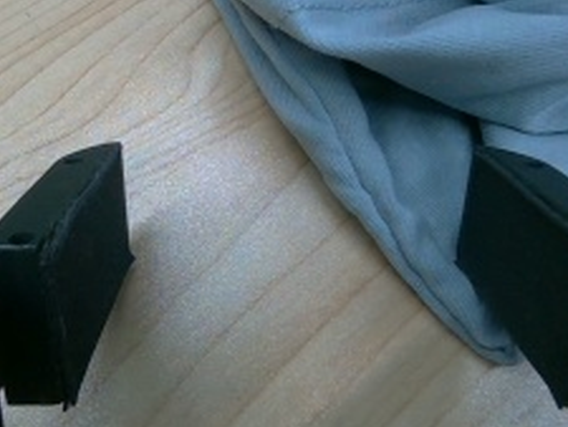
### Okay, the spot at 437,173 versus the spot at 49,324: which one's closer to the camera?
The spot at 49,324, by the look of it.

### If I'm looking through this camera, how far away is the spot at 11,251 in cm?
Estimated at 6.3 cm.

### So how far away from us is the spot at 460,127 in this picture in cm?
Its depth is about 10.2 cm.

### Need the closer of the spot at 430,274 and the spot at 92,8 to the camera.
The spot at 430,274 is nearer.

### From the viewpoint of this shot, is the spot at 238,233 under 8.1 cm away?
no

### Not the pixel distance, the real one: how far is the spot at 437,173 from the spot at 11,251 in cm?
Close to 7.1 cm.

